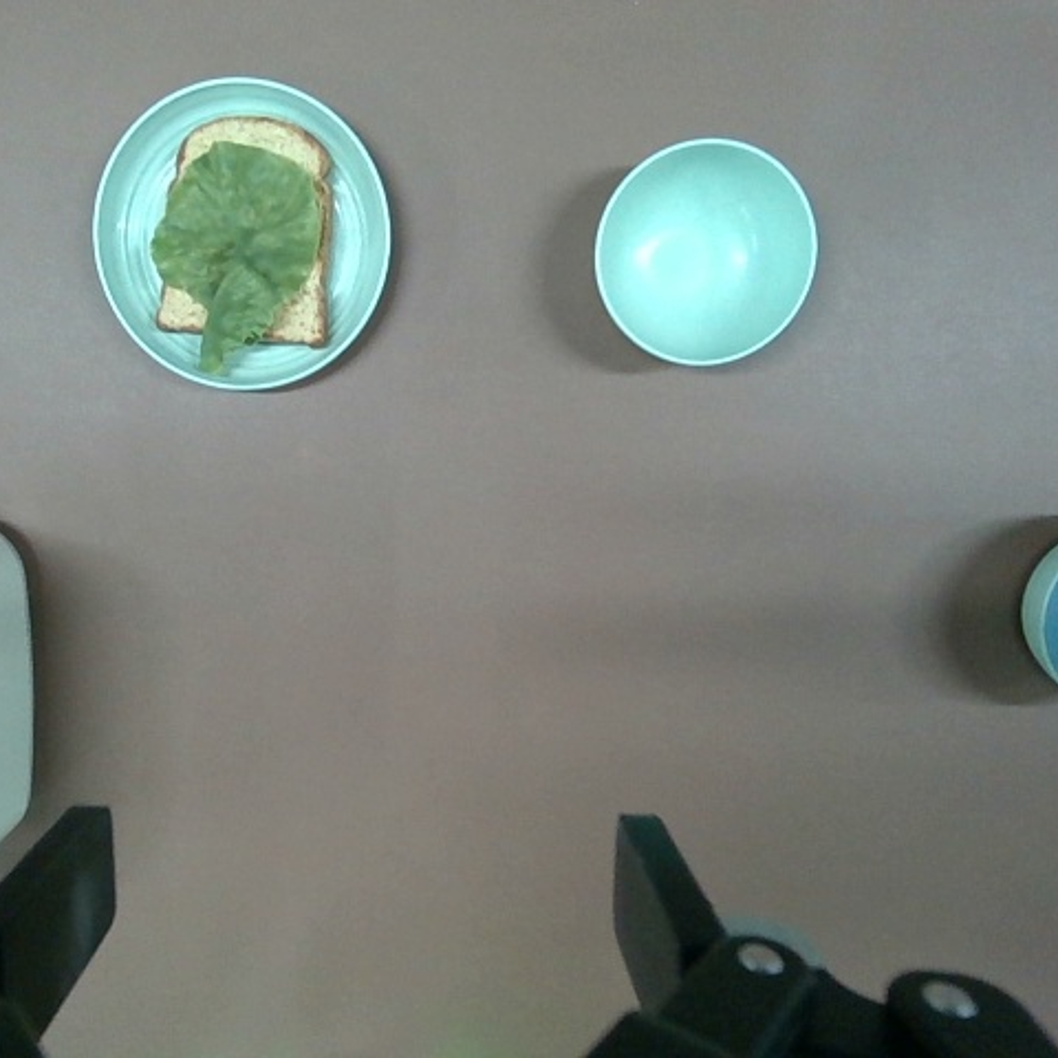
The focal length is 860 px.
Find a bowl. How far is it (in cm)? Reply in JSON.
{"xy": [708, 236], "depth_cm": 56.0}
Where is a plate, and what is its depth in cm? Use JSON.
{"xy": [131, 203], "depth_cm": 57.5}
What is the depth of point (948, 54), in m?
0.545
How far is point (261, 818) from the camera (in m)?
0.657
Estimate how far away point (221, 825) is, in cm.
66.0
